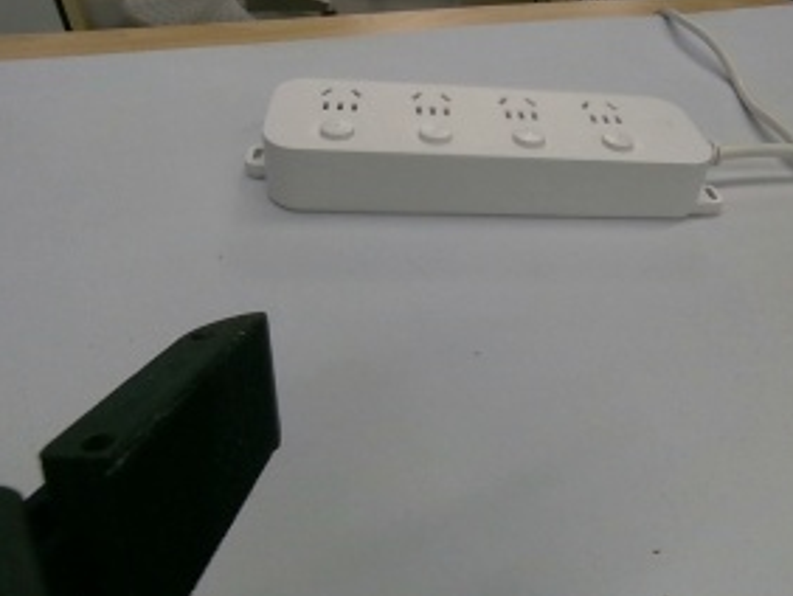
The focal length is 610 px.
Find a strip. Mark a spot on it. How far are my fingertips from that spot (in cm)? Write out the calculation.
Where the fingertips would meet: pixel (530, 341), depth ≈ 11.4 cm
Strip: pixel (487, 144), depth ≈ 26.6 cm
Ahead = object depth − fingertip depth = 26.6 − 11.4 = 15.2 cm
Right of the fingertips ≈ -0.6 cm
Down from the fingertips ≈ -7.6 cm
Straight-line distance = √(ahead² + right² + down²) = √(15.2² + (-0.6)² + (-7.6)²) = 17.0 cm
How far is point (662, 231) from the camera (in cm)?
28.6
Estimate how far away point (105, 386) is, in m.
0.193
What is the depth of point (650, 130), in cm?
29.1
